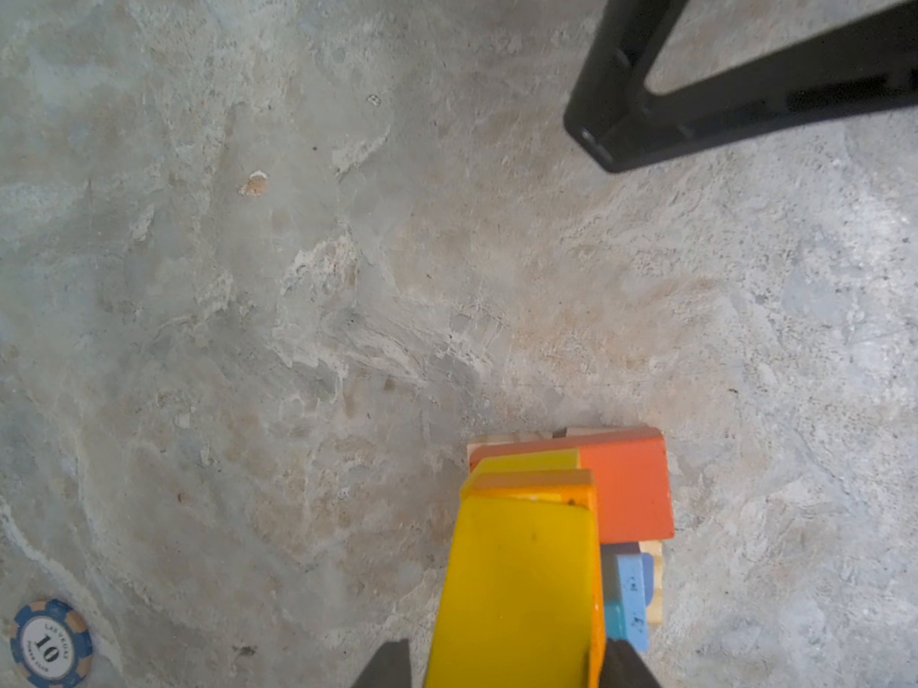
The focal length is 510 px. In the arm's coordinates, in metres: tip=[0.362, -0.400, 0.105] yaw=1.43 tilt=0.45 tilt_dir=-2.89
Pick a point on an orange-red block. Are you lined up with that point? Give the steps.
Orange-red block: pixel (629, 498)
Where the gripper would land: (503, 670)
Error right in the picture: about 0.027 m
Error up in the picture: about 0.012 m
Picture right, in the arm's axes = (cos(yaw), sin(yaw)) = (cos(1.43), sin(1.43)) = (0.140, 0.990)
Picture up, in the arm's axes = (-sin(yaw), cos(yaw)) = (-0.990, 0.140)
Move = error right * picture right + error up * picture up = 0.027 * (0.140, 0.990) + 0.012 * (-0.990, 0.140) = (-0.008, 0.028) m
New position = tip + move = (0.362, -0.400) + (-0.008, 0.028) = (0.354, -0.372) m
Distance to move = sqrt((-0.008)^2 + 0.028^2) = 0.029 m
Lined up (within 0.02 m)? 0.029 >= 0.02, so no
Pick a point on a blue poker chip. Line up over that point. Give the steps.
Blue poker chip: pixel (51, 646)
Where the gripper would land: (503, 670)
Error right in the picture: about -0.222 m
Error up in the picture: about -0.068 m, ignoring height (the point only appears above the landing spot because of the viewpoint)
Picture right, in the arm's axes = (cos(yaw), sin(yaw)) = (cos(1.43), sin(1.43)) = (0.140, 0.990)
Picture up, in the arm's axes = (-sin(yaw), cos(yaw)) = (-0.990, 0.140)
Move = error right * picture right + error up * picture up = -0.222 * (0.140, 0.990) + (-0.068) * (-0.990, 0.140) = (0.036, -0.229) m
New position = tip + move = (0.362, -0.400) + (0.036, -0.229) = (0.398, -0.629) m
Distance to move = sqrt(0.036^2 + (-0.229)^2) = 0.232 m
Lined up before moving (within 0.02 m)? 0.232 >= 0.02, so no
